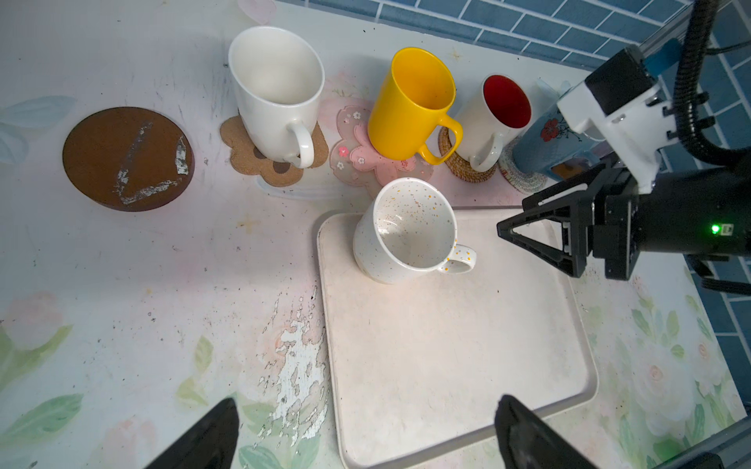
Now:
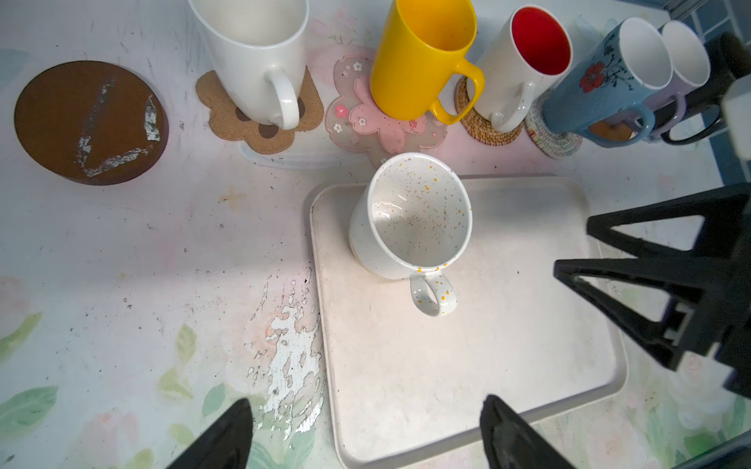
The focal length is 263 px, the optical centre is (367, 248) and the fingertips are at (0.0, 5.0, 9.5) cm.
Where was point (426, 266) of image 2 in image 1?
[423, 267]
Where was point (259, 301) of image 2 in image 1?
[270, 316]
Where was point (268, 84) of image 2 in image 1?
[290, 132]
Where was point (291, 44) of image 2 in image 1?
[311, 103]
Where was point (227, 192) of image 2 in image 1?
[244, 219]
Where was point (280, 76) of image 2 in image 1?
[300, 127]
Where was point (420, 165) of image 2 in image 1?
[414, 188]
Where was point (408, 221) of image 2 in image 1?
[404, 236]
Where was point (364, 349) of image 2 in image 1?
[364, 360]
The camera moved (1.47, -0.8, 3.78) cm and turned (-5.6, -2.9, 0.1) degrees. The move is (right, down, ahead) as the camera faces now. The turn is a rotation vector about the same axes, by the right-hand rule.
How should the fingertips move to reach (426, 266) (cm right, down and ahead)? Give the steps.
Same point in image 1: (423, 267)
Lens distortion: small, but non-square pixels can throw off triangulation
Depth by eye ≈ 21.4 cm
Right of the camera = (x - centre x) · depth / focal length = (426 - 367) · 21.4 / 263 = 4.8 cm
Down from the camera = (y - centre y) · depth / focal length = (266 - 248) · 21.4 / 263 = 1.5 cm
Offset = (right, down, depth) - fingertips = (4.8, 1.5, 21.4) - (0.0, 5.0, 9.5) = (4.8, -3.5, 11.9) cm
Between the fingers? no
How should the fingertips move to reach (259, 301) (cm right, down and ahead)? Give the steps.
Same point in image 1: (270, 316)
Lens distortion: small
Corrected for the turn = (270, 316) rotated by (5.6, 2.9, -0.1) degrees = (287, 288)
Parallax in x = 287 - 259 = 28 px
Pixels from centre = 287 - 367 = -80 px
Depth = (focal length · move right - pixels from centre · move ahead) / parallax = (263 · 1.47 - (-80) · 3.78) / 28 = (386.61 - (-302.4)) / 28 = 689.01 / 28 = 24.6 cm
Right of the camera ≈ -10.1 cm
Down from the camera ≈ 4.7 cm
Offset = (right, down, depth) - fingertips = (-10.1, 4.7, 24.6) - (0.0, 5.0, 9.5) = (-10.1, -0.3, 15.1) cm
Between the fingers? no
